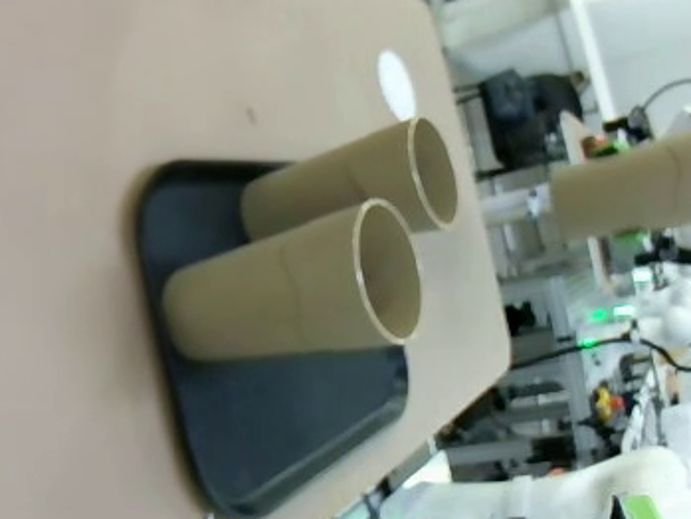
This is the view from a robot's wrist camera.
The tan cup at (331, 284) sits 0.392m from the camera.
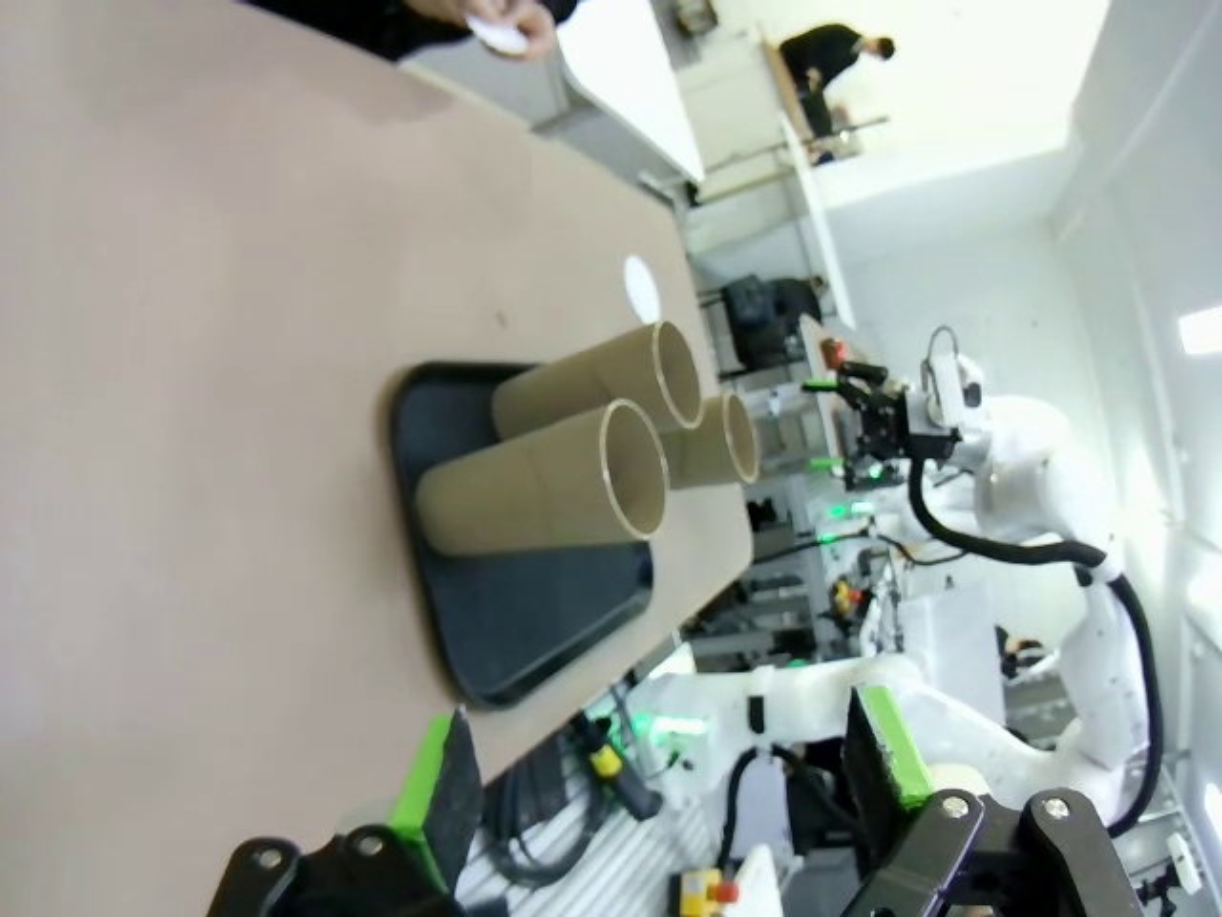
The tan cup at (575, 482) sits 0.392m from the camera.
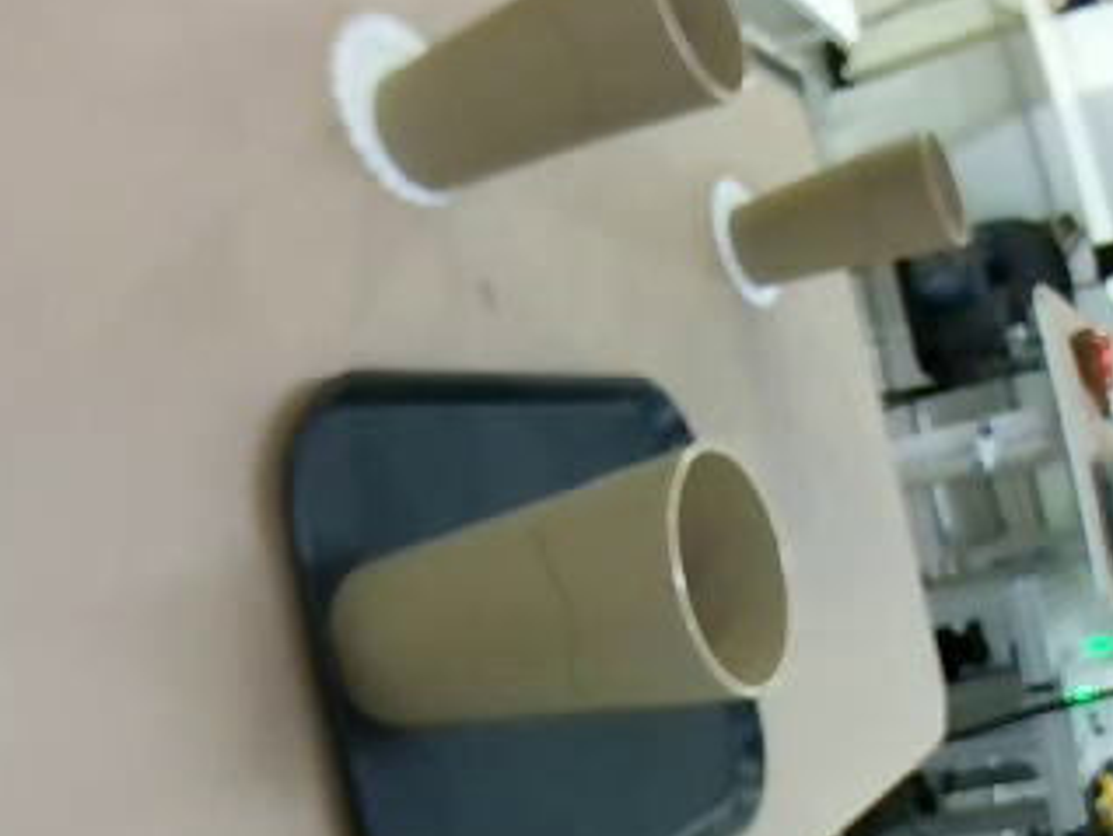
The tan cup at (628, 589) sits 0.392m from the camera.
